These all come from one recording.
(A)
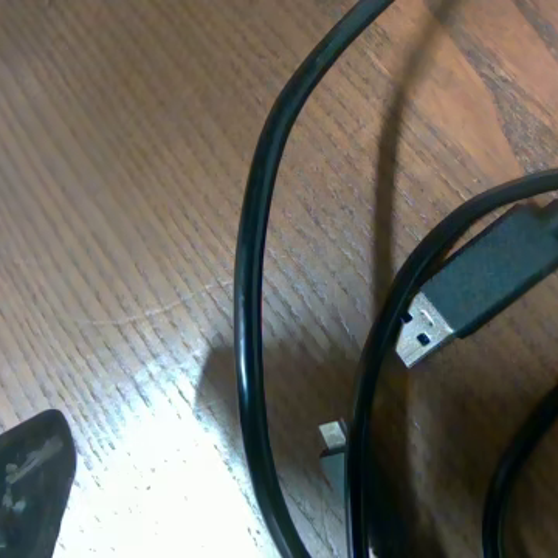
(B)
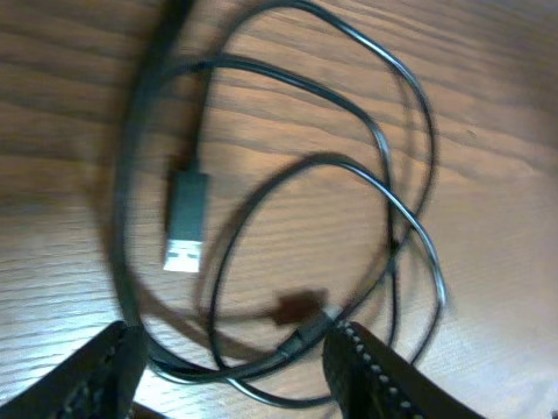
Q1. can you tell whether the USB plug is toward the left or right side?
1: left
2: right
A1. 1: left

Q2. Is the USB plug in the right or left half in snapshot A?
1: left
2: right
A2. 2: right

